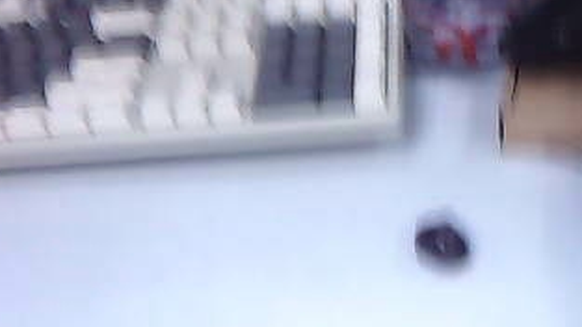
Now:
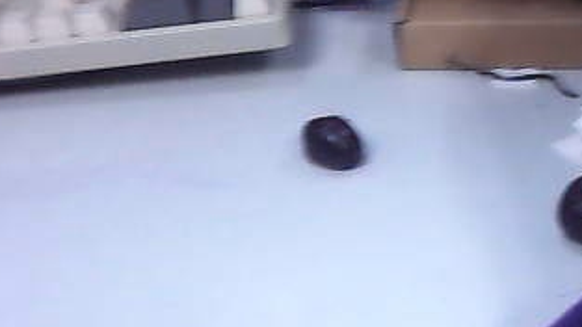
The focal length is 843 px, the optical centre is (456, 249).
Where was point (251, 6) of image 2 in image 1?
[370, 101]
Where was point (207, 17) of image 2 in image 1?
[330, 110]
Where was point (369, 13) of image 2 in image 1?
[472, 81]
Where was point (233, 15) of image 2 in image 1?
[354, 110]
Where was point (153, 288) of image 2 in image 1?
out of view
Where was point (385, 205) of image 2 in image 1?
[491, 319]
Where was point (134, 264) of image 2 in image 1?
out of view
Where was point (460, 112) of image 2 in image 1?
[558, 211]
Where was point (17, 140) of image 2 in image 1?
[161, 220]
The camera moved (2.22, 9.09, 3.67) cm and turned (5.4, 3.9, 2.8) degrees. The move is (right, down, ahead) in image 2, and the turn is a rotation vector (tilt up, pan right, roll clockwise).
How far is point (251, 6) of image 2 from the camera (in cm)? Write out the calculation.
Same point in image 1: (370, 101)
Lens distortion: small
With the camera's turn undone = (370, 101) rotated by (-5.4, -3.9, -2.8) degrees = (308, 187)
Disparity in y = 187 - 6 = 181 px
Pixels from centre = 187 - 249 = -62 px
Depth = (focal length · move down - pixels from centre · move ahead) / disparity = (843 · 9.09 - (-62) · 3.67) / 181 = (7662.87 - (-227.54)) / 181 = 7890.41 / 181 = 43.6 cm
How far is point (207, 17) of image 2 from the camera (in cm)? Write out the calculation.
Same point in image 1: (330, 110)
Lens distortion: small
With the camera's turn undone = (330, 110) rotated by (-5.4, -3.9, -2.8) degrees = (268, 197)
Disparity in y = 197 - 17 = 180 px
Pixels from centre = 197 - 249 = -52 px
Depth = (focal length · move down - pixels from centre · move ahead) / disparity = (843 · 9.09 - (-52) · 3.67) / 180 = (7662.87 - (-190.84)) / 180 = 7853.71 / 180 = 43.6 cm
